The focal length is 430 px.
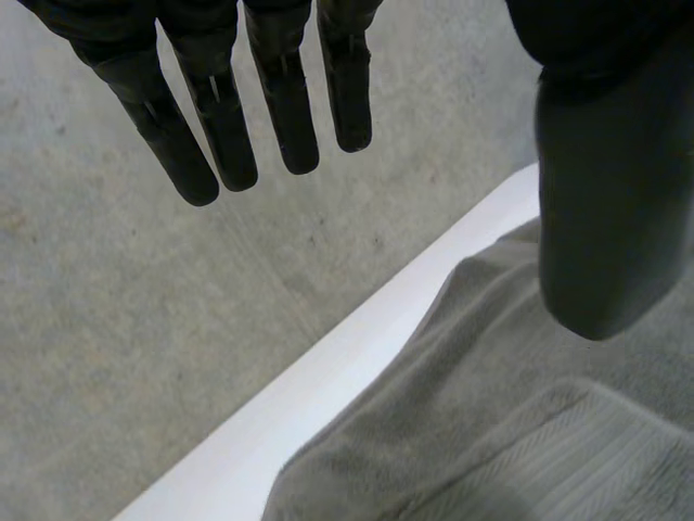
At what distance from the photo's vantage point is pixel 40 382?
560mm

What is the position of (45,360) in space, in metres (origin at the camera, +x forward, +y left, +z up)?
(0.564, 0.406, -0.130)

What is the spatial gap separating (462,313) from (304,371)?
0.309 meters

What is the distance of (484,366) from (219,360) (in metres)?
0.441

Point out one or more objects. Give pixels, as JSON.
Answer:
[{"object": "towel", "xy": [521, 435]}]

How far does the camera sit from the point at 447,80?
94.8cm

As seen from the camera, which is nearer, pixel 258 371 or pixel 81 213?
pixel 81 213

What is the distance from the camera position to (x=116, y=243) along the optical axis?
2.025ft

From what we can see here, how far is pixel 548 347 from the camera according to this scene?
1.163ft

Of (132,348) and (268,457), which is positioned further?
(132,348)

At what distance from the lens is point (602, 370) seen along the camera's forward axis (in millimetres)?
303

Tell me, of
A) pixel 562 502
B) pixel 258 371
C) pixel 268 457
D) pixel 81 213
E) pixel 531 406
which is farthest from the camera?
pixel 258 371

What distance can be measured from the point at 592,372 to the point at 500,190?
2.300 ft

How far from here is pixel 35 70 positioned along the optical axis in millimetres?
589

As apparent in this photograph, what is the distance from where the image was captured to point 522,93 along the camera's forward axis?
106.3 centimetres

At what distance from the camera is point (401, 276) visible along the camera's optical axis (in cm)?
80.6

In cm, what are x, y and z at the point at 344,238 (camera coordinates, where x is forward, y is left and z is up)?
(79.2, 0.7, 4.8)

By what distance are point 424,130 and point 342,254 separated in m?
0.339
